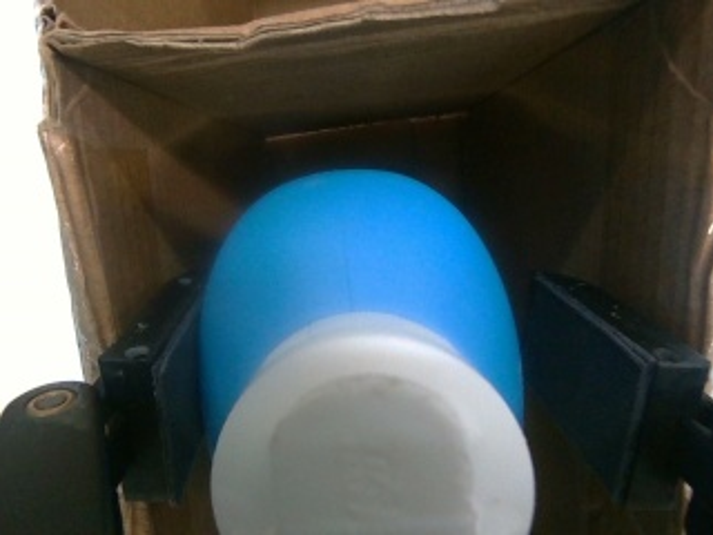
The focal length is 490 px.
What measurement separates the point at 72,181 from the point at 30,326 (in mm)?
248

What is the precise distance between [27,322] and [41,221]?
6.2cm

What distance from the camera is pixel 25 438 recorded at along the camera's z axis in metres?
0.06

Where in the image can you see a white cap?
[362,335]

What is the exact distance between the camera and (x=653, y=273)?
0.08m

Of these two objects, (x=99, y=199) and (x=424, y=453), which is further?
(x=99, y=199)

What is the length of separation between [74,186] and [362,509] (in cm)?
7.3

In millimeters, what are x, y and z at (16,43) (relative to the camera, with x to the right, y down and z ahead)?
(-192, -127, 260)

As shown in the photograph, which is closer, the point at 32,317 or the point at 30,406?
the point at 30,406

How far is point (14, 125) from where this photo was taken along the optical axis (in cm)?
26.5

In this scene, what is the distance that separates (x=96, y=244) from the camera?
90mm

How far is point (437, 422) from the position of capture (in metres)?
0.06

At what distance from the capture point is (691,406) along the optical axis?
0.07 m

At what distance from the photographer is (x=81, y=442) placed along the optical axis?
0.06m

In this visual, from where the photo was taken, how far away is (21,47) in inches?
10.25

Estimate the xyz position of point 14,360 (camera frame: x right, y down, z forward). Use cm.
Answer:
(-20.9, 5.7, 28.2)

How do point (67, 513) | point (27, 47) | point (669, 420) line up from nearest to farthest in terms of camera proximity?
point (67, 513) → point (669, 420) → point (27, 47)

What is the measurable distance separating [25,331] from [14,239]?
55mm
